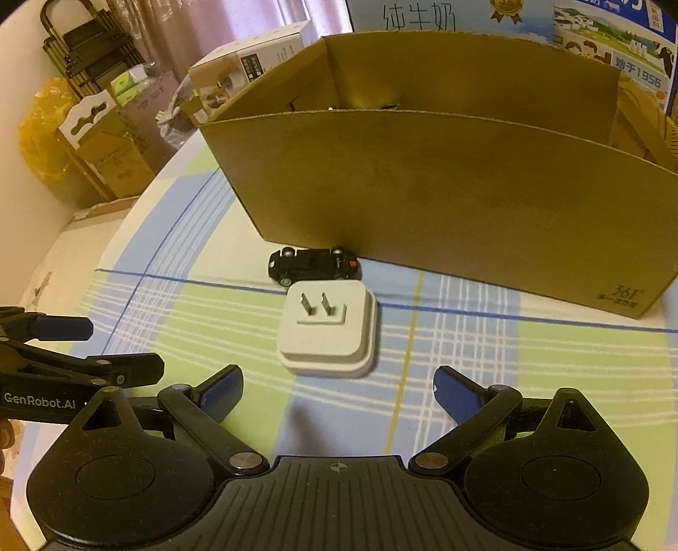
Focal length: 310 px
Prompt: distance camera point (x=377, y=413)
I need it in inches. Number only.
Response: 7.1

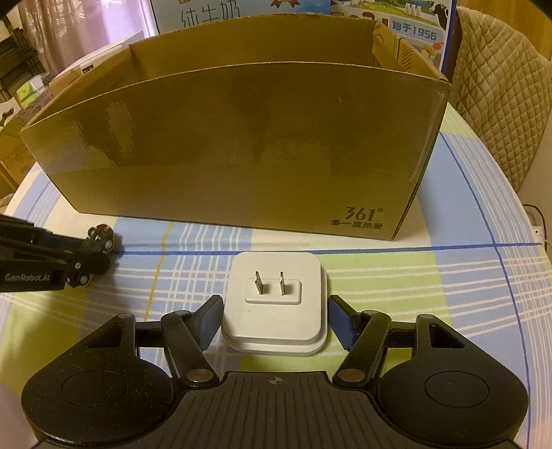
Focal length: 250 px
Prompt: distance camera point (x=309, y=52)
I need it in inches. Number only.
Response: 9.5

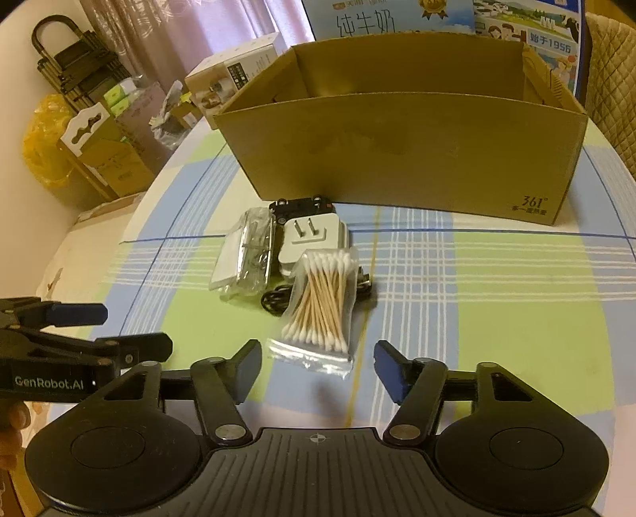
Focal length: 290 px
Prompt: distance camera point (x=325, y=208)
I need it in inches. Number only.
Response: 11.7

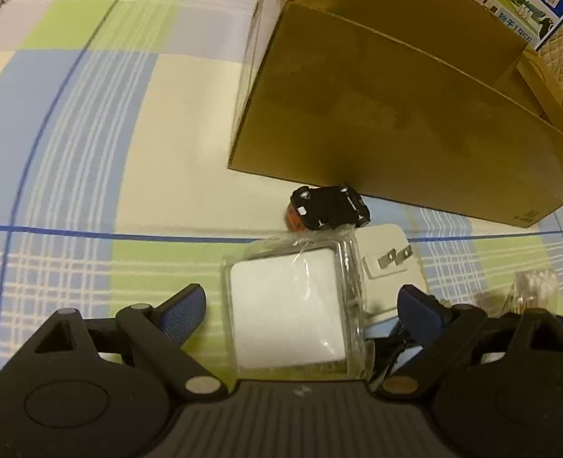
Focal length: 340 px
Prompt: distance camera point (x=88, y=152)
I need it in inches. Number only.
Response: 7.6

